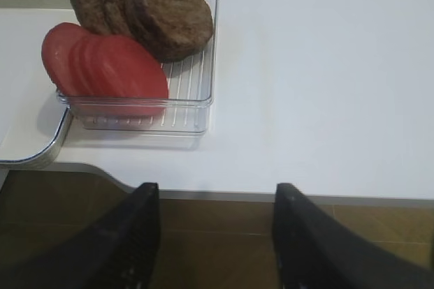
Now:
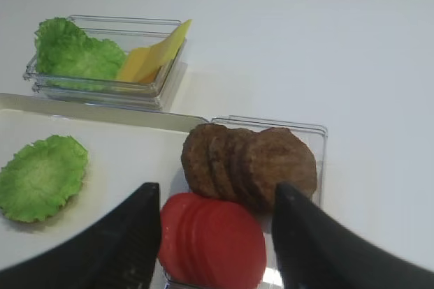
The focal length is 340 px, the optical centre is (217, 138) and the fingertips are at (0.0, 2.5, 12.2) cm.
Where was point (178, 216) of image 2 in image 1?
[69, 42]
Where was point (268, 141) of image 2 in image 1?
out of view
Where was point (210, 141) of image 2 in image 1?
out of view
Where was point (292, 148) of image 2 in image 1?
out of view
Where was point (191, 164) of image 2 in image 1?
[81, 1]
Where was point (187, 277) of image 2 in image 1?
[84, 93]
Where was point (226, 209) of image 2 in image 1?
[122, 41]
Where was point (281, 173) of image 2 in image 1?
[177, 15]
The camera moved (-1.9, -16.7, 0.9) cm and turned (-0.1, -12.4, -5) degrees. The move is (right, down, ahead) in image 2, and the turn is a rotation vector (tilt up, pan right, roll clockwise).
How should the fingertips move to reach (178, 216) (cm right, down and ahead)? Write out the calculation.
Match in image 1: (69, 42)
Lens distortion: small
Without the rotation = (69, 42) rotated by (0.1, 12.4, 5) degrees = (158, 39)
Parallax in y = 39 - 216 = -177 px
Pixels from centre = 39 - 138 = -99 px
Depth = (focal length * move down - pixels from centre * move ahead) / parallax = (340 * (-16.7) - (-99) * 0.9) / (-177) = (-5678 - (-89.1)) / (-177) = -5588.9 / (-177) = 31.6 cm
Right of the camera = (x - centre x) * depth / focal length = (178 - 217) * 31.6 / 340 = -3.6 cm
Down from the camera = (y - centre y) * depth / focal length = (216 - 138) * 31.6 / 340 = 7.2 cm
Offset = (right, down, depth) - fingertips = (-3.6, 7.2, 31.6) - (0.0, 2.5, 12.2) = (-3.6, 4.7, 19.4) cm
Between the fingers? no
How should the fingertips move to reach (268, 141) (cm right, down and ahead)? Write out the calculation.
Match in image 1: out of view, so can't triangulate
Depth by eye ~ 35.7 cm
Right of the camera = (x - centre x) * depth / focal length = (268 - 217) * 35.7 / 340 = 5.4 cm
Down from the camera = (y - centre y) * depth / focal length = (141 - 138) * 35.7 / 340 = 0.3 cm
Offset = (right, down, depth) - fingertips = (5.4, 0.3, 35.7) - (0.0, 2.5, 12.2) = (5.4, -2.2, 23.5) cm
Between the fingers? no
